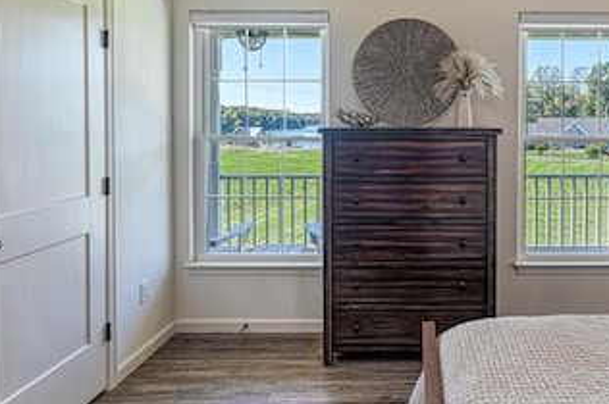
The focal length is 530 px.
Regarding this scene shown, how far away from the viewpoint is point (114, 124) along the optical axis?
3102 millimetres

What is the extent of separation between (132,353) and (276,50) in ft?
6.69

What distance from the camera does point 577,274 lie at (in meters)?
3.36

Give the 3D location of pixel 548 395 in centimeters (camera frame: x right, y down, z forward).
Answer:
(63, 49, 133)

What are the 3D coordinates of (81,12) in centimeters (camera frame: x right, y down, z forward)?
(-106, -95, 279)

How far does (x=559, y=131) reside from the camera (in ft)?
10.9

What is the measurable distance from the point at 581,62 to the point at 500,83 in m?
0.64

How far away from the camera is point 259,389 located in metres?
3.13

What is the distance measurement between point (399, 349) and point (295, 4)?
2.28 m

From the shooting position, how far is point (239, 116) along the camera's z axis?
380cm

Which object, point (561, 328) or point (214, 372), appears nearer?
point (561, 328)

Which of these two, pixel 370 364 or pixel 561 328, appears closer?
pixel 561 328

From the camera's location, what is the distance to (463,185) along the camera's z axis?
2.99 metres

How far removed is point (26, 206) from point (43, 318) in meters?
0.53

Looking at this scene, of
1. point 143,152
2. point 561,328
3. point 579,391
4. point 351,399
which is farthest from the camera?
point 143,152

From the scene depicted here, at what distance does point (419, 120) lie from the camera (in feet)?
11.0

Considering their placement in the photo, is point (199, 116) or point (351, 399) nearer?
point (351, 399)

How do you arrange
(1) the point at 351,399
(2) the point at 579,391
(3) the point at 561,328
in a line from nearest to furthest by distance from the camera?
(2) the point at 579,391, (3) the point at 561,328, (1) the point at 351,399

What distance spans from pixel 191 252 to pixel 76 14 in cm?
175

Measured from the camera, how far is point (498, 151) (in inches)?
129

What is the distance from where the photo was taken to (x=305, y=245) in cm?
383

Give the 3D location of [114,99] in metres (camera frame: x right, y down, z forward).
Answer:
(-0.98, -0.58, 3.08)

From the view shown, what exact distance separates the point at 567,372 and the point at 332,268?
6.11ft
